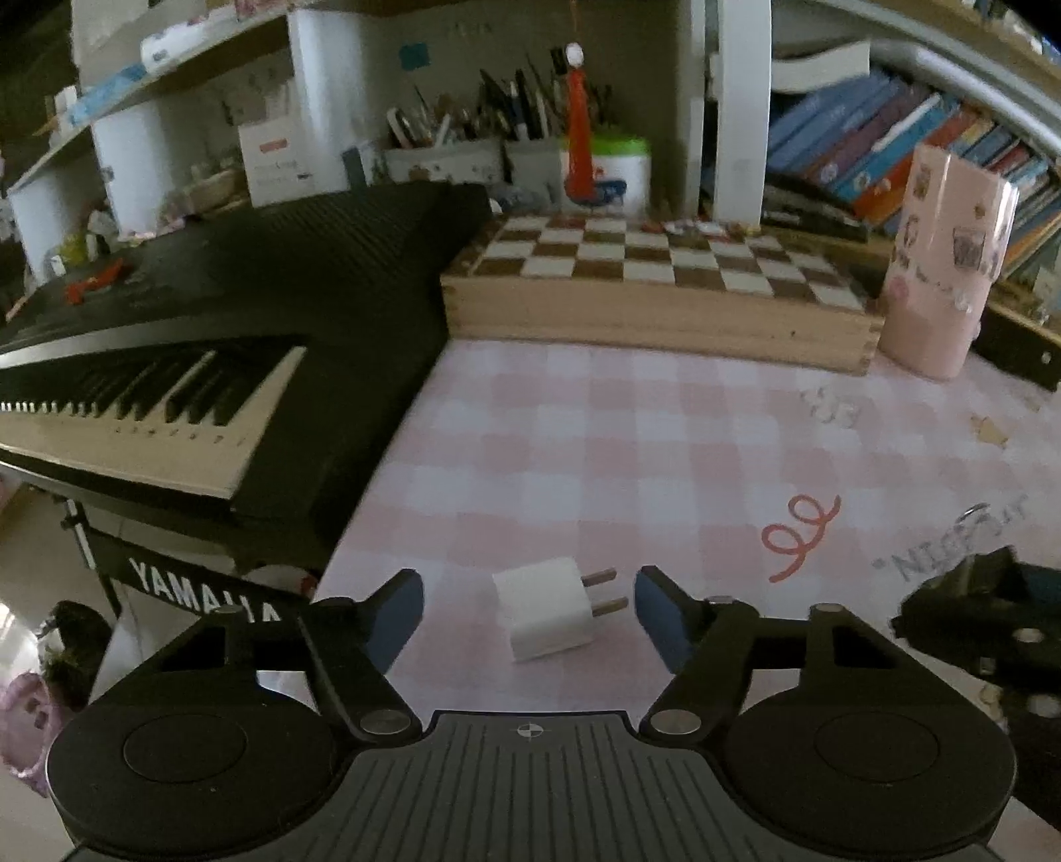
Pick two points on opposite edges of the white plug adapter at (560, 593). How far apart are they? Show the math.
Real size ≈ 3.0 cm
Edges: (552, 560), (575, 646)
Size in pixels = √((575 − 552)² + (646 − 560)²) = 89 px
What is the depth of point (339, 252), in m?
0.336
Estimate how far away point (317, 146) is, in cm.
42.0
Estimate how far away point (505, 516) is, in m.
0.211
